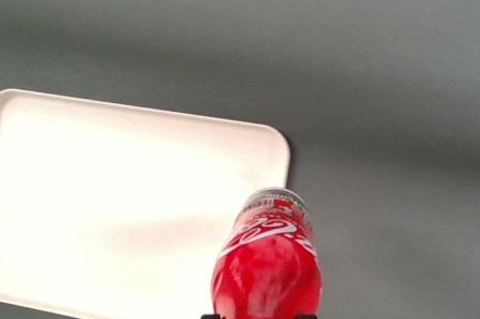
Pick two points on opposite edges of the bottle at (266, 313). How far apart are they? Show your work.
True size ≈ 3.5 cm
Opposite edges: (214, 312), (313, 315)
Size in pixels = √((313 - 214)² + (315 - 312)²) = 99 px
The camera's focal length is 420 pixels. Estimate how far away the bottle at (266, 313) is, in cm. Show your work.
Depth = focal length × true size / size in pixels = 420 × 3.5 / 99 = 14.8 cm
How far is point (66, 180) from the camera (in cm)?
51.1
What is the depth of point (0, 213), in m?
0.521
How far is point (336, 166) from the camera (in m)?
0.480
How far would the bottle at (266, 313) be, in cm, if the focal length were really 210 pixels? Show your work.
Depth = focal length × true size / size in pixels = 210 × 3.5 / 99 = 7.4 cm
